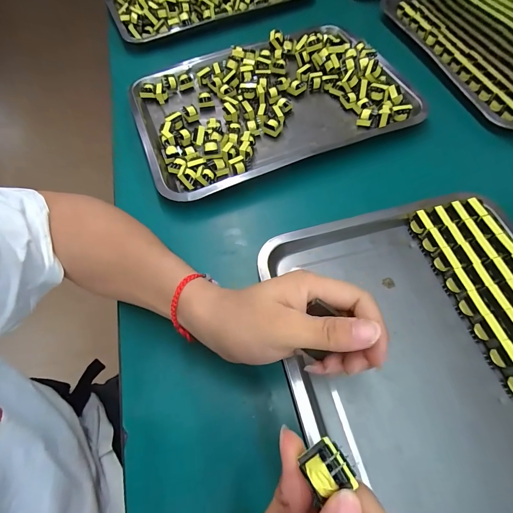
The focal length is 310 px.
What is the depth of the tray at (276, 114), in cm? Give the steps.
Opposite edges: (145, 155), (395, 71)
True size ≈ 39.0 cm
Size in pixels = √((395 − 145)² + (155 − 71)²) = 264 px
Depth = focal length × true size ÷ size in pixels = 310 × 39.0 ÷ 264 = 45.8 cm
